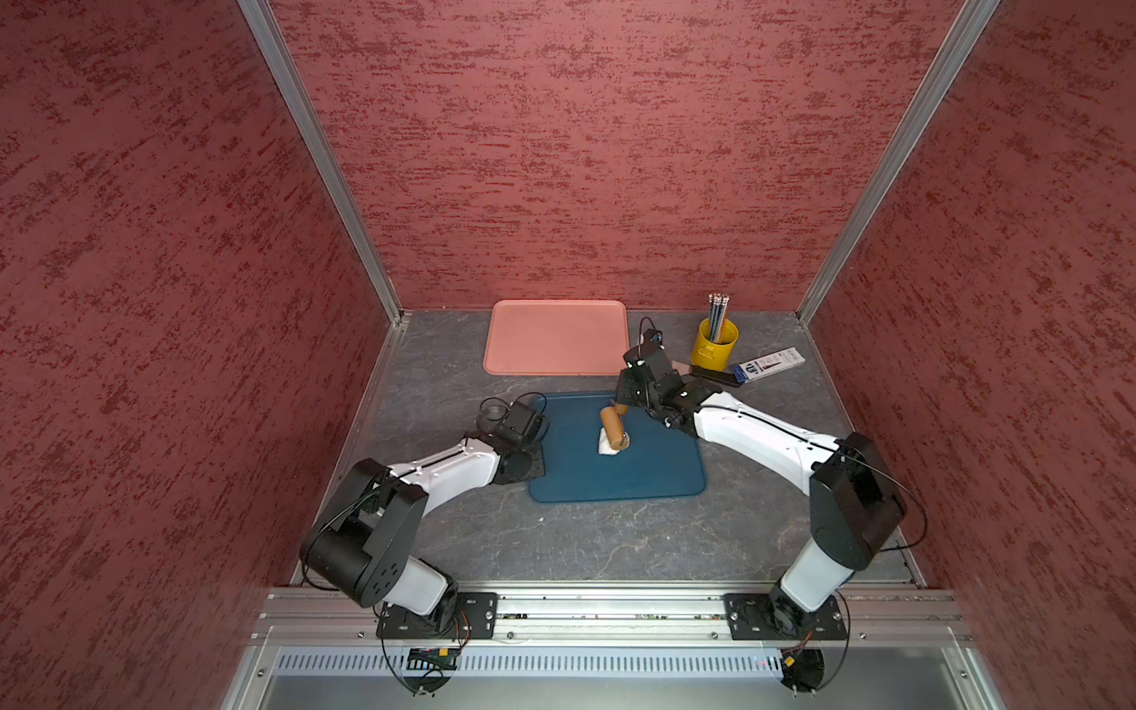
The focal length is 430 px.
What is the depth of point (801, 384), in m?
1.085
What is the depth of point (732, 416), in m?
0.576
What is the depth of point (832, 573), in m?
0.545
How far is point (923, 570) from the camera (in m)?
0.847
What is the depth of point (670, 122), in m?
0.857
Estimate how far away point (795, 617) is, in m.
0.657
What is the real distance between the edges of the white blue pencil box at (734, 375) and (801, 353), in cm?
19.7
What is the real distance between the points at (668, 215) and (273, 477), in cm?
98.0
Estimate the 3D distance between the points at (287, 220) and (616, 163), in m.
0.663
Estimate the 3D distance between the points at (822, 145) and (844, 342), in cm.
48.6
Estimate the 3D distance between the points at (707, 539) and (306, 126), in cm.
113.6
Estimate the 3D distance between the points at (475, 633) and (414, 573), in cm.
26.3
